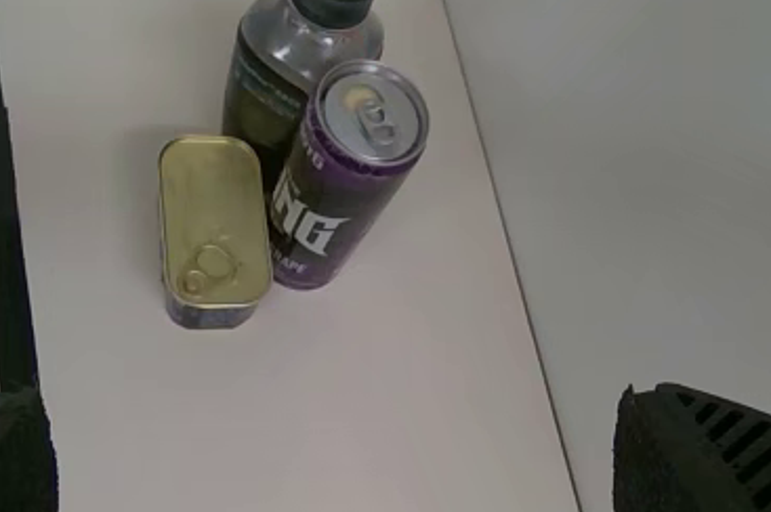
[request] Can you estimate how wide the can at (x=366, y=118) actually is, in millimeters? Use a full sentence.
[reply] The physical width of the can at (x=366, y=118) comes out to 51 mm.
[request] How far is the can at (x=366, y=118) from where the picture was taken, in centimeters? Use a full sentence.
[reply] The depth of the can at (x=366, y=118) is 37.3 cm.
